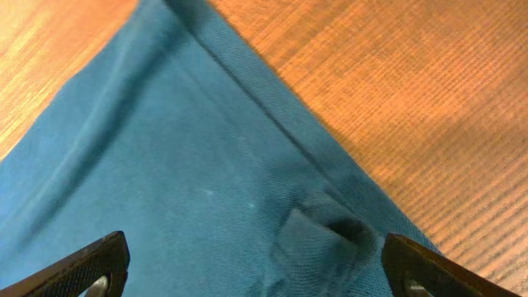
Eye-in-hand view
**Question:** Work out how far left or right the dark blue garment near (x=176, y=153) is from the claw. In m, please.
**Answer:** It's 0.054 m to the left.

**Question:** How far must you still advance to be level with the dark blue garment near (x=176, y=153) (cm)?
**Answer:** It's 8.0 cm.

